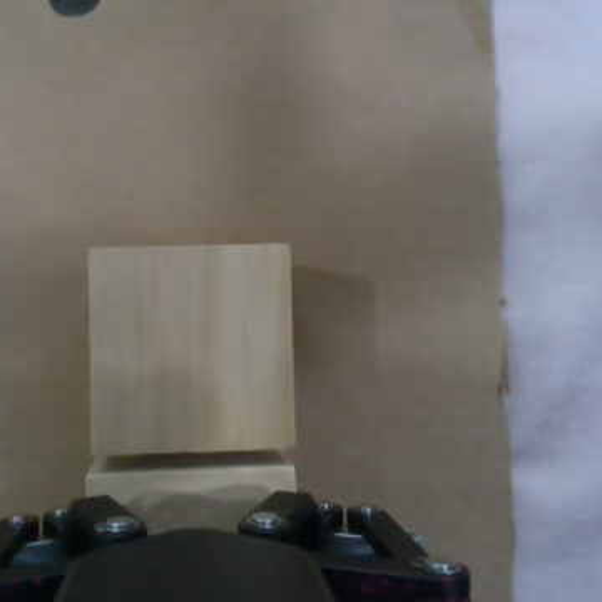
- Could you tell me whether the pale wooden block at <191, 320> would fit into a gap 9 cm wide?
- Yes
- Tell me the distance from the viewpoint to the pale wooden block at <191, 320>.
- 219 mm
